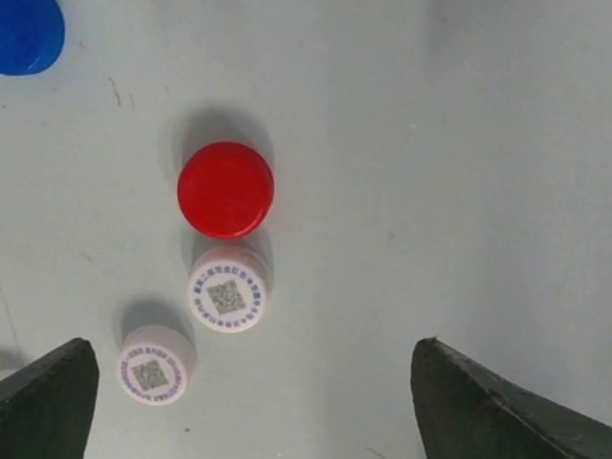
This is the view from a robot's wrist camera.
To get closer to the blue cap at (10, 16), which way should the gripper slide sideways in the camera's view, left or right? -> left
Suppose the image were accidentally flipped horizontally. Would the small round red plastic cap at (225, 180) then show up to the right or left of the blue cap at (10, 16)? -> left
